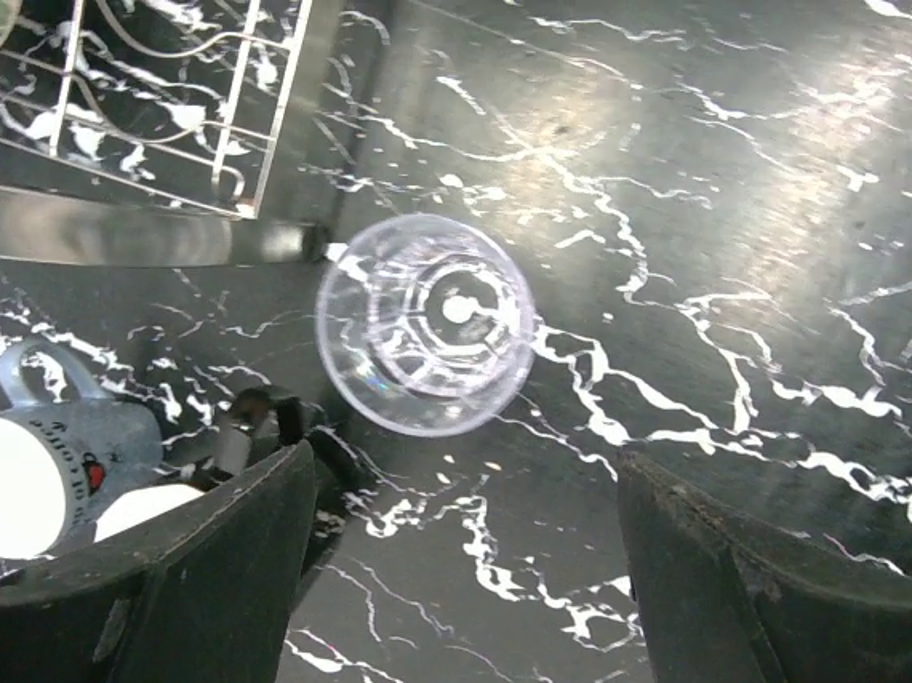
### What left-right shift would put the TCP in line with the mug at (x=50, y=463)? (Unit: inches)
7.3in left

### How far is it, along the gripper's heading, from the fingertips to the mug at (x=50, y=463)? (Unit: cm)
Approximately 7.0cm

